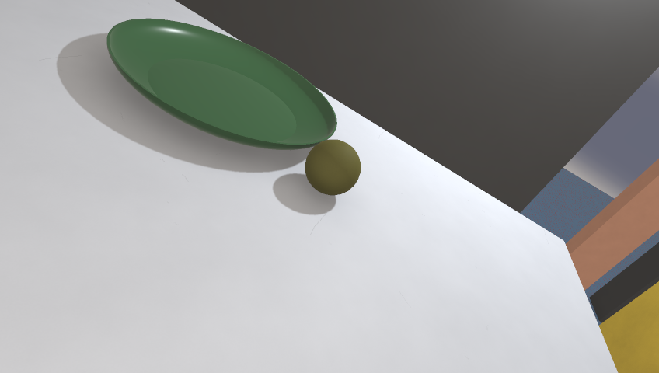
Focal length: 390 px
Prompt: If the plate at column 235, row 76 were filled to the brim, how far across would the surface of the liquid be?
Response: 260 mm

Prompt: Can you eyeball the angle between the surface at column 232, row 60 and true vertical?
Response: 64 degrees

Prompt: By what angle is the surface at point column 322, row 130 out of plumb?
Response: 52 degrees

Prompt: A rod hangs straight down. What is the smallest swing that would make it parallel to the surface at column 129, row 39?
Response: 52 degrees

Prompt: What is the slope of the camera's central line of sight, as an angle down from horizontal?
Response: 30 degrees

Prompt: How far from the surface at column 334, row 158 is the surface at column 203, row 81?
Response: 215 mm

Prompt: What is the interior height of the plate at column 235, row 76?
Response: 29 mm

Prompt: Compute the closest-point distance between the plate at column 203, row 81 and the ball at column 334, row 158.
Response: 7 mm

